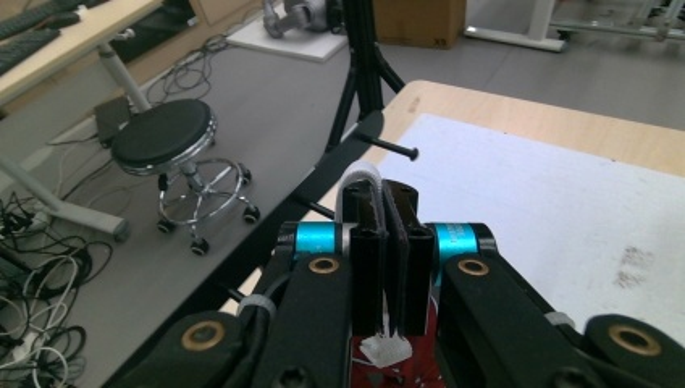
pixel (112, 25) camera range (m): 1.1
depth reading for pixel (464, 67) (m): 1.7
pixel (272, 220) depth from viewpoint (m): 0.2
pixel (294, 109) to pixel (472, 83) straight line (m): 0.9
